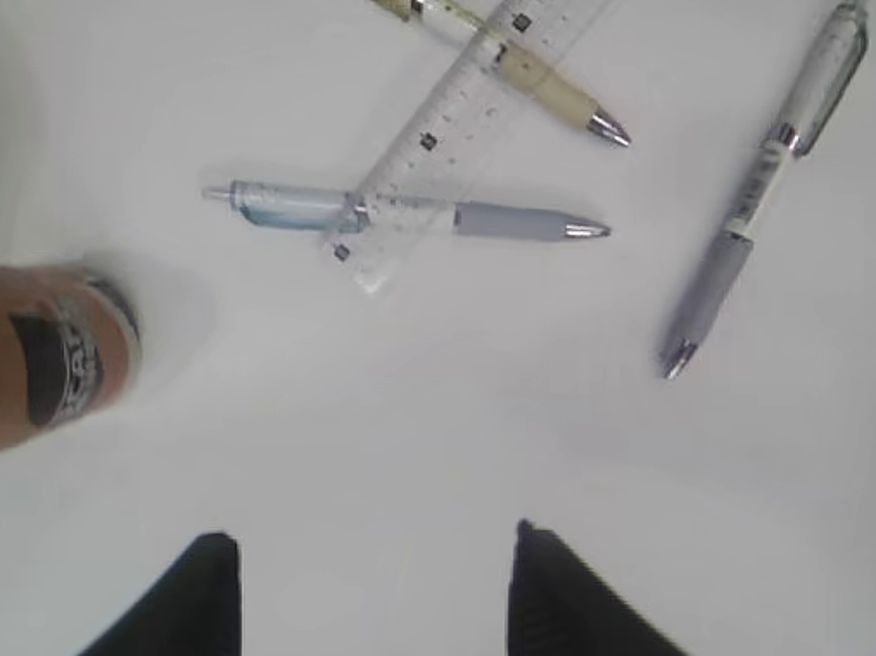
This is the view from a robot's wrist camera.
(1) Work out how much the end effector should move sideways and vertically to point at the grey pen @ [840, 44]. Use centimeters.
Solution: 15.8 cm right, then 7.1 cm up
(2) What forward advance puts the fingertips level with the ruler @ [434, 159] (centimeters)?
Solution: 21.9 cm
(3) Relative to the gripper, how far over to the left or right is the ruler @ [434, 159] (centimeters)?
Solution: 2.3 cm right
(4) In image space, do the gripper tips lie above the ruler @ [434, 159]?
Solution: no
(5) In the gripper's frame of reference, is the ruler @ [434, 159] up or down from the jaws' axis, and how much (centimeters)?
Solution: 3.2 cm up
